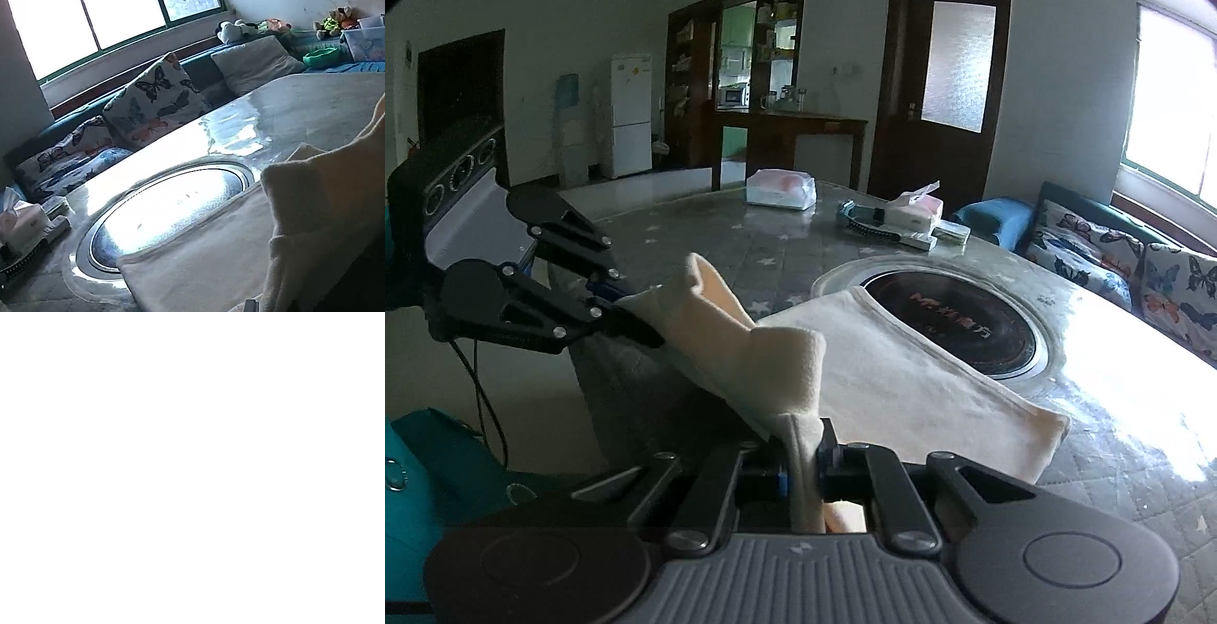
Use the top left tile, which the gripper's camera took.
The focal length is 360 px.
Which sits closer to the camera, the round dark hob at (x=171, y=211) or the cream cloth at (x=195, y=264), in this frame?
cream cloth
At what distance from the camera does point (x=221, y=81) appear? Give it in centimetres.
258.6
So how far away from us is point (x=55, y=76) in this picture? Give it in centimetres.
283.1
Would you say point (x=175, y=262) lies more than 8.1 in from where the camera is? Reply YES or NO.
YES
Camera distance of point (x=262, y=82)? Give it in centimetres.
245.8
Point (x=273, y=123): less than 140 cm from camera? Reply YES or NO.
YES
